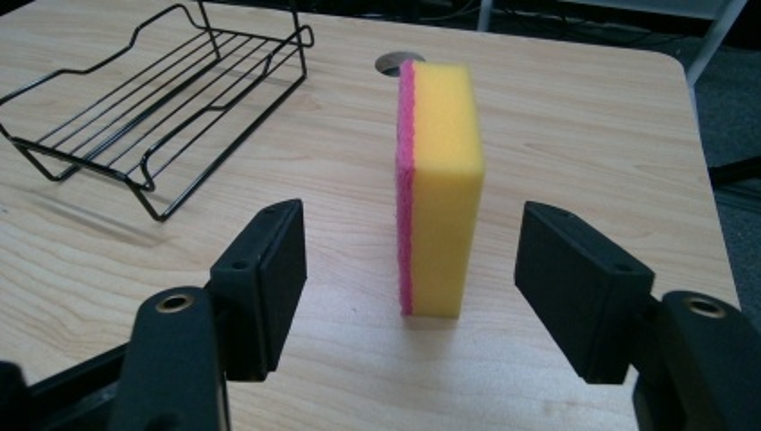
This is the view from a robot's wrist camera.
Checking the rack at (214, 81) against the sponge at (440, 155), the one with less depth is the sponge.
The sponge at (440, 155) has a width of 3 cm.
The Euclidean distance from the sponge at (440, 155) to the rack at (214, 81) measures 33 cm.
